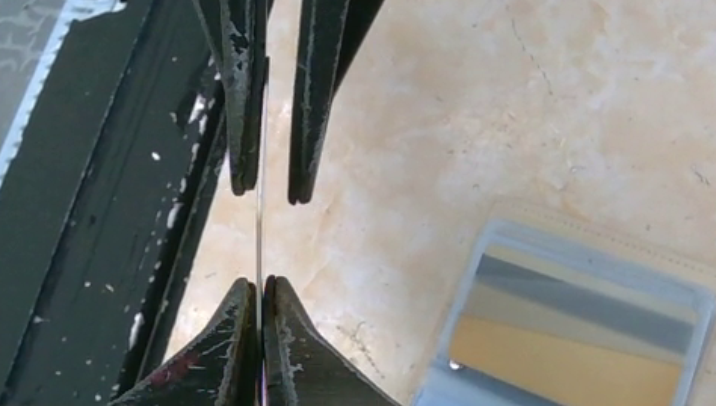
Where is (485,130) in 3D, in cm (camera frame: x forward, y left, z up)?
(33.8, -6.3, 3.6)

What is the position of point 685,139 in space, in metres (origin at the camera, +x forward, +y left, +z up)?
(0.320, -0.149, 0.029)

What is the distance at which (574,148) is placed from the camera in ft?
1.073

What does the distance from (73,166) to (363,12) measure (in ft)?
0.860

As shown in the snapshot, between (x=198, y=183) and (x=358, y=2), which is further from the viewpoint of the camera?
(x=198, y=183)

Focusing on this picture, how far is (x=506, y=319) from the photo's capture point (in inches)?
11.22

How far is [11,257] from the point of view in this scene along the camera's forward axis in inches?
13.63

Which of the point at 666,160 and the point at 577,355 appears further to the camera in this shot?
the point at 666,160

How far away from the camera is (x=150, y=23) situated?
0.395 meters

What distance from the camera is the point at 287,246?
0.331 meters

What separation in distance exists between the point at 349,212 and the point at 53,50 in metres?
0.225

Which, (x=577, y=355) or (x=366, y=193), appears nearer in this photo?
(x=577, y=355)

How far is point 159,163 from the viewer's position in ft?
1.177

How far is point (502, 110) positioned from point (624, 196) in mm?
71

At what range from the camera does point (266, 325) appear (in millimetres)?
116

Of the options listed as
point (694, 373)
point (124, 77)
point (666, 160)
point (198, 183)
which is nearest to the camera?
point (694, 373)

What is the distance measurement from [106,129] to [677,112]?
0.987 feet

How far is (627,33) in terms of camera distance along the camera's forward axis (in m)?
0.345

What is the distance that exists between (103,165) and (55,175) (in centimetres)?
3.0

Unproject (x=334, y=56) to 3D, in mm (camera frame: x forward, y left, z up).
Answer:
(124, 5, 28)

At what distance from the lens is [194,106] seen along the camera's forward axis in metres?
0.370

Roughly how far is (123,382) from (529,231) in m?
0.211

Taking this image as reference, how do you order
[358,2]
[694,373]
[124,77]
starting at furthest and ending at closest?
[124,77]
[694,373]
[358,2]
